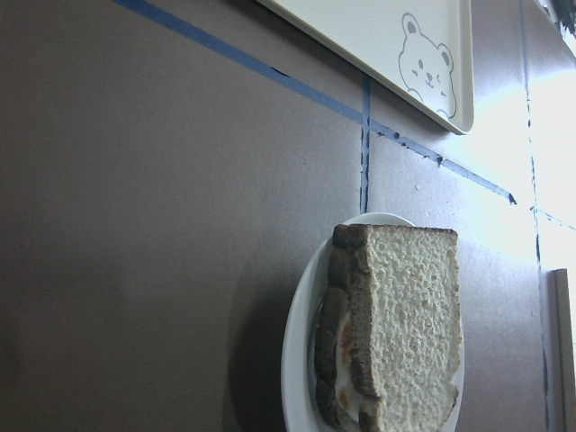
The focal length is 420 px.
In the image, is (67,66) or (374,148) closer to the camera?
(67,66)

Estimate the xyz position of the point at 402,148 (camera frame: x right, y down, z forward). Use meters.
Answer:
(0.107, -0.066, 0.394)

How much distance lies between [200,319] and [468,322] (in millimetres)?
316

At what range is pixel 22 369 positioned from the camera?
0.18 meters

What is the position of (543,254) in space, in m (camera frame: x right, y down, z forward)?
(0.370, 0.052, 0.607)

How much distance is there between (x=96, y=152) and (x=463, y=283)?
0.38 m

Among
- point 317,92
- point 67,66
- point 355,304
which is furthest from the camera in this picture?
point 317,92

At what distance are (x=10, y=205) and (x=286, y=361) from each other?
15.5cm

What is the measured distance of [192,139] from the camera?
24.6 centimetres

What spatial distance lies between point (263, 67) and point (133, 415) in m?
0.23

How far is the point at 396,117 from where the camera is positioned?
1.290 feet

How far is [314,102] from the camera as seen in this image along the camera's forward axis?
1.051ft

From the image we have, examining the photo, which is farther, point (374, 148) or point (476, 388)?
point (476, 388)

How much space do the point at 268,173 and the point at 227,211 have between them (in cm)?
4.3

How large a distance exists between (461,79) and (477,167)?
0.11 metres

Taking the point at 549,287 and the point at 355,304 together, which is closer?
the point at 355,304

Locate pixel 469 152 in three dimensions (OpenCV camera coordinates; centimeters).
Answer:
(21.0, -7.7, 48.7)

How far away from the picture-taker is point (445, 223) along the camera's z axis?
16.93 inches

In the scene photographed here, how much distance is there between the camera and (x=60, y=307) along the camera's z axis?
19.0 cm

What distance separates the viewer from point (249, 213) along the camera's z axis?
0.874 ft

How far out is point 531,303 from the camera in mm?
554

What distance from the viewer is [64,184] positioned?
197 mm

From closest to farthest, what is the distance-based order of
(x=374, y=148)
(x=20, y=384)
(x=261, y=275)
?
(x=20, y=384), (x=261, y=275), (x=374, y=148)
